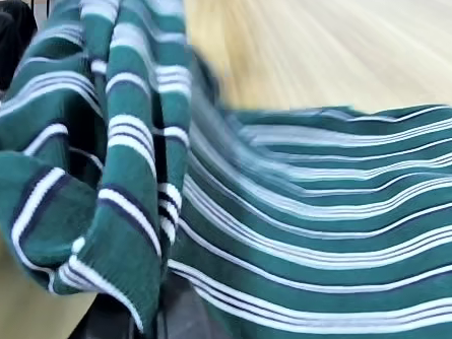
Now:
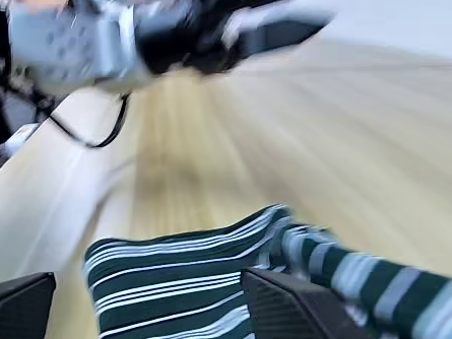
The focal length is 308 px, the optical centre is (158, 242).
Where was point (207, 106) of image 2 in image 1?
[291, 0]
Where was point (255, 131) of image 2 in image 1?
[353, 23]
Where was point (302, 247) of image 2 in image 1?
moved
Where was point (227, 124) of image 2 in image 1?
[318, 17]
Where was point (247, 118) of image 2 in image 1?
[340, 11]
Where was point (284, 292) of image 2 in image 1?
on the gripper
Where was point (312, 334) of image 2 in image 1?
on the gripper
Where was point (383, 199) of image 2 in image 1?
out of view
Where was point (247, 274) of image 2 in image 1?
on the gripper
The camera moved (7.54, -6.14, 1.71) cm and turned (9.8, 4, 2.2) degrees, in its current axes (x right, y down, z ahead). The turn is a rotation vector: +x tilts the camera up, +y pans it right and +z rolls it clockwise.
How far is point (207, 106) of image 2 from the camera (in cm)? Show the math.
Same point in image 1: (291, 0)
Lens distortion: small
Corrected for the turn = (291, 0) rotated by (-9.8, -4, -2.2) degrees = (247, 77)
Parallax in x = 247 - 207 = 40 px
Pixels from centre = 247 - 158 = 89 px
Depth = (focal length * move right - pixels from centre * move ahead) / parallax = (308 * 7.54 - 89 * 1.71) / 40 = (2322.32 - 152.19) / 40 = 2170.13 / 40 = 54.3 cm
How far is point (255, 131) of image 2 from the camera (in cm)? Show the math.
Same point in image 1: (353, 23)
Lens distortion: small
Corrected for the turn = (353, 23) rotated by (-9.8, -4, -2.2) degrees = (301, 95)
Parallax in x = 301 - 255 = 46 px
Pixels from centre = 301 - 158 = 143 px
Depth = (focal length * move right - pixels from centre * move ahead) / parallax = (308 * 7.54 - 143 * 1.71) / 46 = (2322.32 - 244.53) / 46 = 2077.79 / 46 = 45.2 cm
